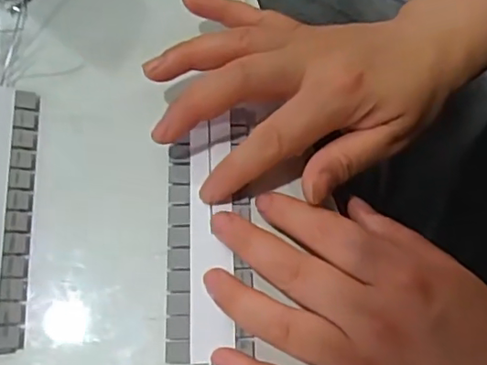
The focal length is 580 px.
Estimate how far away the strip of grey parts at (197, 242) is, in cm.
27.8
